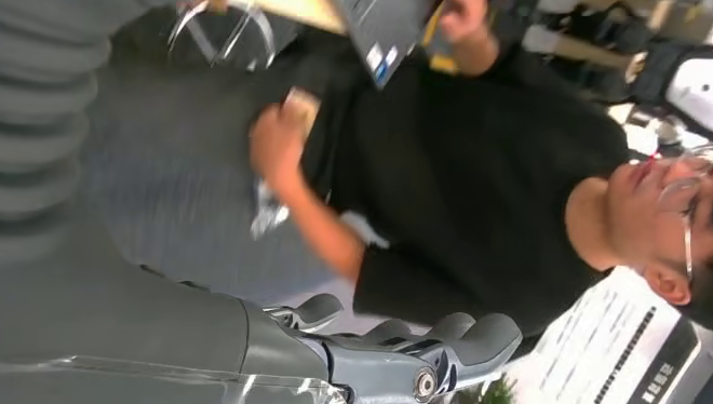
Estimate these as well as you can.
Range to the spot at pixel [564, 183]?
about 623 mm
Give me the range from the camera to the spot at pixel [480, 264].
about 648 mm
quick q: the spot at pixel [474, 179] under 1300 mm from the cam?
yes
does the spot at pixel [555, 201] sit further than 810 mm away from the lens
no
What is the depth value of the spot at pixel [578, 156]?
about 629 mm
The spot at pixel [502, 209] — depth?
about 638 mm
